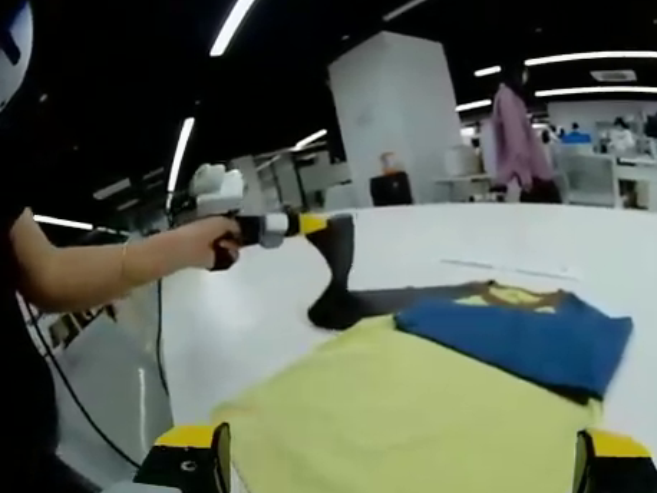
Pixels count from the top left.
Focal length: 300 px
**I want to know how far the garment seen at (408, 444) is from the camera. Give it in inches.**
8.0 in

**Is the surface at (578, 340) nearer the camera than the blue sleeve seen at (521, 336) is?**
Yes

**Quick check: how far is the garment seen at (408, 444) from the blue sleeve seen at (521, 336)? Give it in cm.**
18.0 cm

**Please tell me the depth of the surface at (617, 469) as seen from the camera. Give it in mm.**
37 mm

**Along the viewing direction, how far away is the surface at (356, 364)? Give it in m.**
0.338 m

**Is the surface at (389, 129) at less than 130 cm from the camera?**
No

